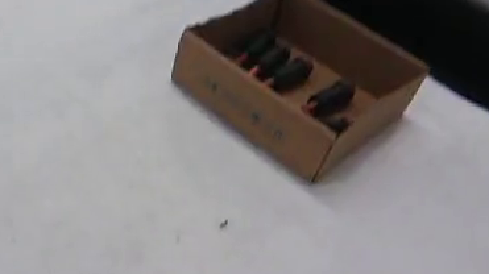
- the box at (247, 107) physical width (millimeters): 166
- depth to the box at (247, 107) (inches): 19.0
